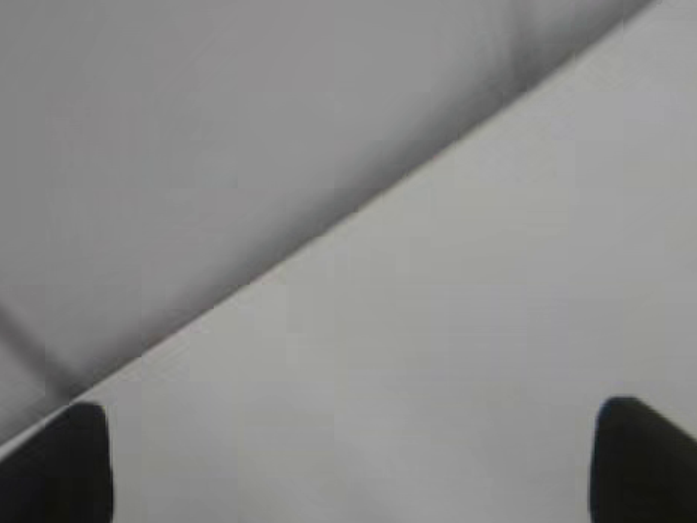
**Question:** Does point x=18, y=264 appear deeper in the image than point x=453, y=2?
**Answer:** nope

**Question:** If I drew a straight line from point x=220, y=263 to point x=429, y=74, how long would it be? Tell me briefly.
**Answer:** About 16.7cm apart.

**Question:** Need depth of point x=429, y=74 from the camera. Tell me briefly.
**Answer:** Roughly 44.1cm from the viewpoint.

